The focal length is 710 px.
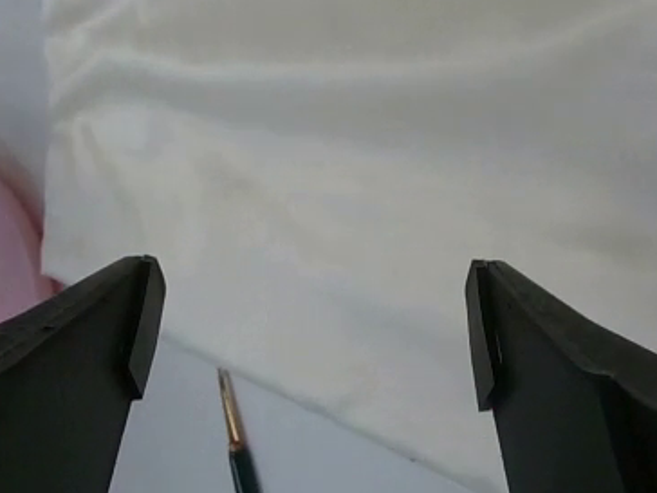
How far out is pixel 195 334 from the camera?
1.387ft

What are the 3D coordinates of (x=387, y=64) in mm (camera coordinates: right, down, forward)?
(26, -80, 307)

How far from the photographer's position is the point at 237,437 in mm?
427

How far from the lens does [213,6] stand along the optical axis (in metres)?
0.360

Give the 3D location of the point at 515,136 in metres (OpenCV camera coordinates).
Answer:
(0.075, -0.044, 0.280)

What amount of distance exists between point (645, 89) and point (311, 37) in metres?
0.152

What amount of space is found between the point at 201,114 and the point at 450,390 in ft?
0.632

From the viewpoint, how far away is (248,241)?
1.245ft

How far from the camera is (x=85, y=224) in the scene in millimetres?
464

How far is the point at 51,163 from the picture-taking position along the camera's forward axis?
47.6 cm

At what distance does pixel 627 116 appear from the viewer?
0.254m

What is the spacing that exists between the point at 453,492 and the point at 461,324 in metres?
0.088

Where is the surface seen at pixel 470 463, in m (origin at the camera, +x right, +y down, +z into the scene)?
(0.065, 0.098, 0.331)

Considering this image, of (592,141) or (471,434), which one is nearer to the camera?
(592,141)

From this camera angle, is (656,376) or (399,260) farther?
(399,260)

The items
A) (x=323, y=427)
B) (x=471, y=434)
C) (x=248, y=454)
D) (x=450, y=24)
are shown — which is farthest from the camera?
(x=248, y=454)

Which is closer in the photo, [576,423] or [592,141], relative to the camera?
[576,423]

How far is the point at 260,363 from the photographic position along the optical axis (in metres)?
0.397

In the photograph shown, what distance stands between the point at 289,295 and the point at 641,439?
305 millimetres

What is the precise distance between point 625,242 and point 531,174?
0.144ft

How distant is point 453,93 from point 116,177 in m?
0.234

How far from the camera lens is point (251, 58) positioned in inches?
13.84

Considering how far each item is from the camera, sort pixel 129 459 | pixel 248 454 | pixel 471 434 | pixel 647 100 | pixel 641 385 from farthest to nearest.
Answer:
1. pixel 129 459
2. pixel 248 454
3. pixel 471 434
4. pixel 647 100
5. pixel 641 385
